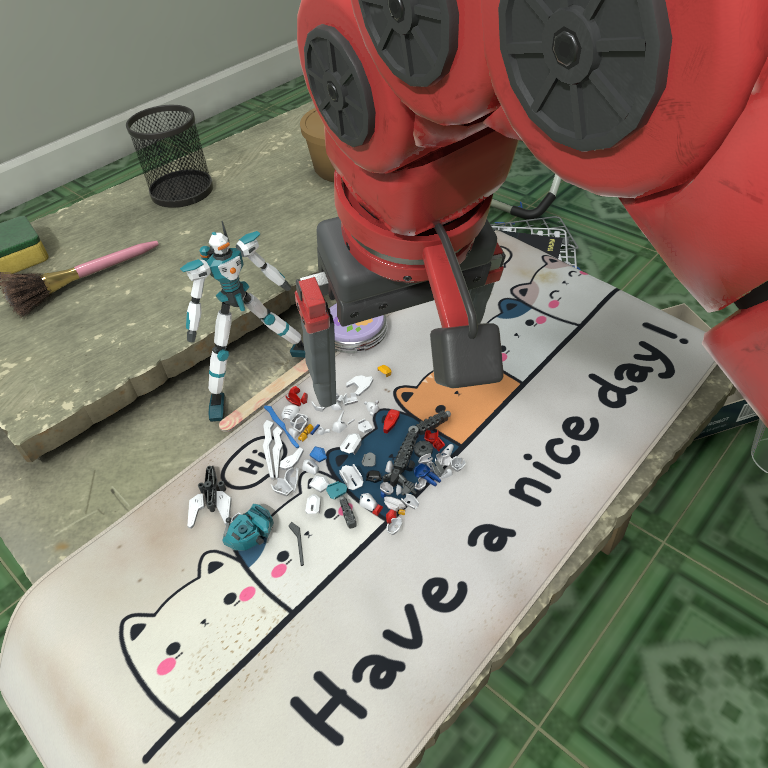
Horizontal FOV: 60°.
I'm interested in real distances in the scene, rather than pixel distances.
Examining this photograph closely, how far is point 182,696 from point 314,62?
415 mm

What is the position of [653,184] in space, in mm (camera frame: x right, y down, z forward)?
(54, -40, 134)

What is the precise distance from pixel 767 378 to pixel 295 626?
0.421 m

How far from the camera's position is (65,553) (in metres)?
0.548

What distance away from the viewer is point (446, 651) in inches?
18.45

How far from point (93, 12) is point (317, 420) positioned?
4.726ft

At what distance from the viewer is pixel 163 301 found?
0.709 metres

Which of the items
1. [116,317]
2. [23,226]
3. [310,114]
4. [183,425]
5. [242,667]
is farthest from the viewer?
[310,114]

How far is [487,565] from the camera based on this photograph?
1.683 ft

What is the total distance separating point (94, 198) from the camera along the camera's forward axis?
2.871 feet

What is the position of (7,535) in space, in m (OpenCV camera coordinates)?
(-0.320, 0.129, 0.564)

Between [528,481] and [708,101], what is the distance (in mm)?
475

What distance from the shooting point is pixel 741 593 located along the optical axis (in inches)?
32.28

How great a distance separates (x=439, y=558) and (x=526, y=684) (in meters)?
0.340

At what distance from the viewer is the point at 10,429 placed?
592 mm

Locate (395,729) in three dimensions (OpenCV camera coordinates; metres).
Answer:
(0.008, 0.227, 0.435)

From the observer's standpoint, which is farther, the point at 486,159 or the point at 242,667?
the point at 242,667

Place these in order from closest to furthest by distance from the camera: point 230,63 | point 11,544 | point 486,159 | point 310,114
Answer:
point 486,159
point 11,544
point 310,114
point 230,63

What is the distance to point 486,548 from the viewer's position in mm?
523

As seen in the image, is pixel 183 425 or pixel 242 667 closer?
pixel 242 667

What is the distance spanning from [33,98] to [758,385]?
1.795m

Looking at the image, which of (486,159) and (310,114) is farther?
(310,114)

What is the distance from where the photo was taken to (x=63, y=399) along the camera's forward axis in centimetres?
61.5
